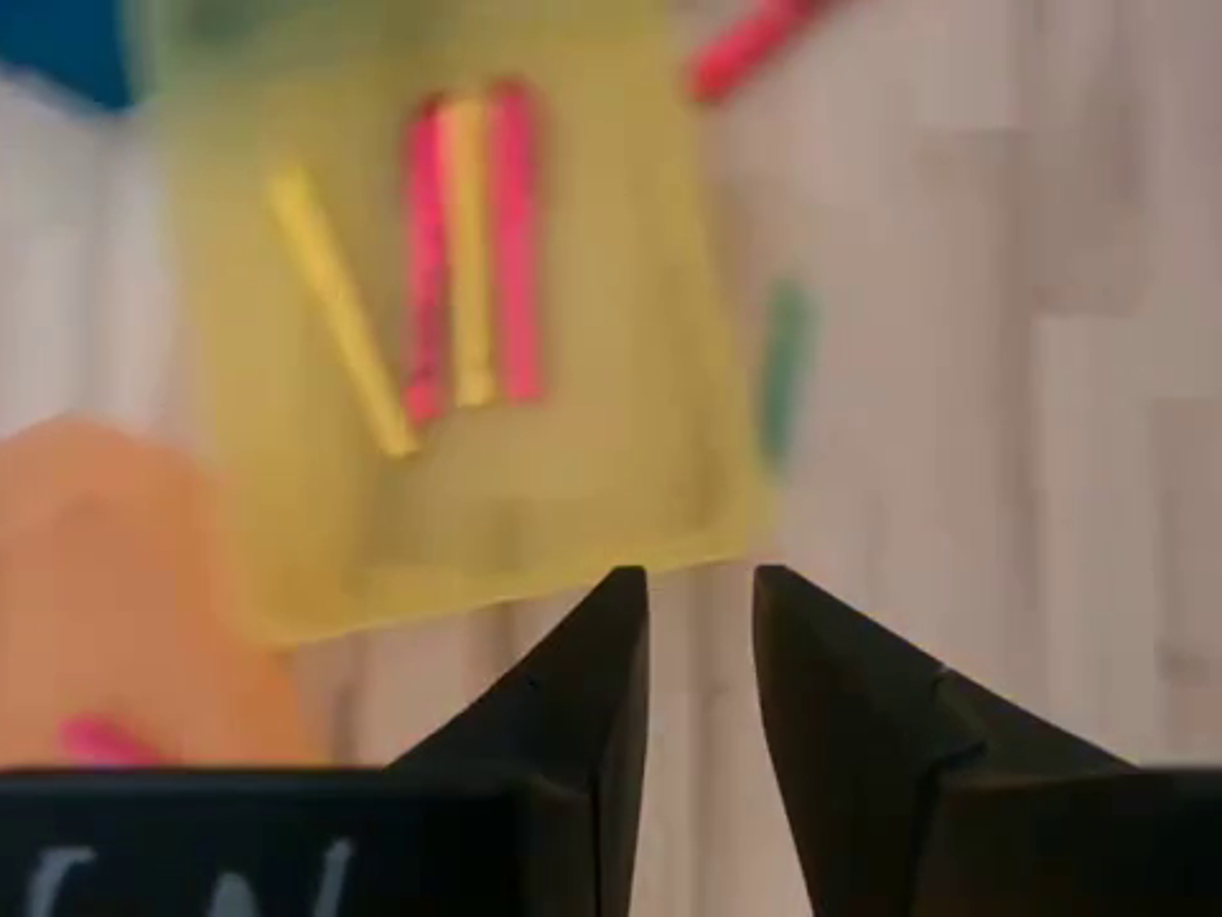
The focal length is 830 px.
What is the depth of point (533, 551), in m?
0.34
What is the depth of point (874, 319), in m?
0.34
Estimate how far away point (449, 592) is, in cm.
33.9
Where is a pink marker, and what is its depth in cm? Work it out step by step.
Location: (512, 131)
Edge pixels: (511, 82), (518, 398)
Size in pixels = √((518 − 511)² + (398 − 82)²) = 316 px
Real size ≈ 13.3 cm
Distance from the camera = focal length × real size ÷ size in pixels = 830 × 13.3 ÷ 316 = 34.9 cm
